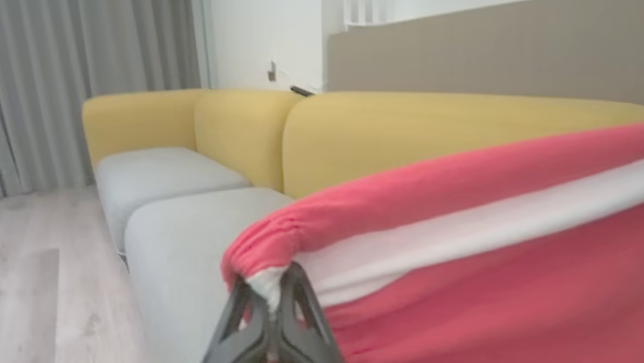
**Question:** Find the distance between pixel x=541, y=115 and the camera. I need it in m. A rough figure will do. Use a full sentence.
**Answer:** Pixel x=541, y=115 is at a depth of 0.81 m.

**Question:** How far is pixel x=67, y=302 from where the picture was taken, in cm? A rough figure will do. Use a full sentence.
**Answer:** Pixel x=67, y=302 appears at a camera distance of 140 cm.

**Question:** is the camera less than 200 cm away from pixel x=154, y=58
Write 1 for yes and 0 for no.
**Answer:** 0

